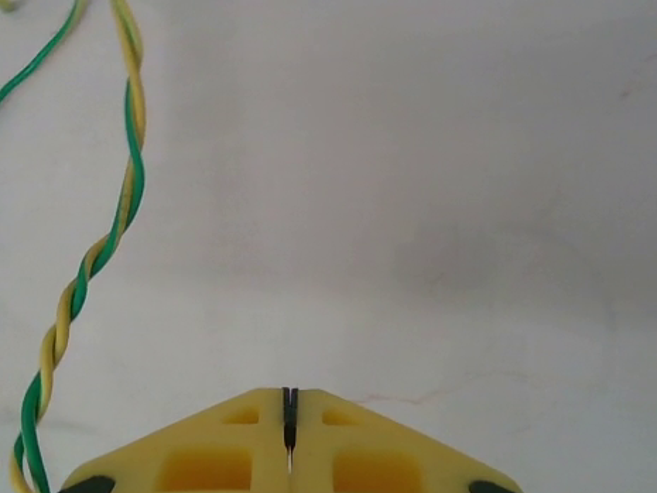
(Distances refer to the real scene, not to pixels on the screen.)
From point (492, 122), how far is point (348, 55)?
4.7cm

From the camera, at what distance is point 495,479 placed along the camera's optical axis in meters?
0.07

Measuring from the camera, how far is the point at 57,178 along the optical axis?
18.6 centimetres

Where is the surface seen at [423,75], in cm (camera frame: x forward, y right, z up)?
(16.4, 2.8, 5.1)

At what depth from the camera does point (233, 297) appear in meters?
0.17

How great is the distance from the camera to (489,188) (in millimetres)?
160

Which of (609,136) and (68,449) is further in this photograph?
(68,449)

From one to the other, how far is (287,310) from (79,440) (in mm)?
85

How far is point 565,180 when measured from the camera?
0.16 metres

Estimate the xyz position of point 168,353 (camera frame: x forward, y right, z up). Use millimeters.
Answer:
(177, -51, -35)

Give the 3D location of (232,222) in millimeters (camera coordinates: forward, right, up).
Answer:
(174, -31, 8)

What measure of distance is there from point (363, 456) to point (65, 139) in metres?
0.16

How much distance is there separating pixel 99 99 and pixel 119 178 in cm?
2.9

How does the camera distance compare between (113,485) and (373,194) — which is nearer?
(113,485)

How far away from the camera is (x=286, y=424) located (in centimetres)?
7.9

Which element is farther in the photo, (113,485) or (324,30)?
(324,30)

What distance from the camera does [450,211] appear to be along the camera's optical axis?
16.2cm

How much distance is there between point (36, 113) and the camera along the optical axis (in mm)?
189

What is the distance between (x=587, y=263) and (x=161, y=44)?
5.79 inches

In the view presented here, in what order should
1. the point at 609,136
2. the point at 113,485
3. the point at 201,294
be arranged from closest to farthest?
the point at 113,485 → the point at 609,136 → the point at 201,294

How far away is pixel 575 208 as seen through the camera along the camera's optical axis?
15.6 cm

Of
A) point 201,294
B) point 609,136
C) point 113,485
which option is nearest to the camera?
point 113,485

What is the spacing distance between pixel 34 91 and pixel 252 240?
0.10 meters
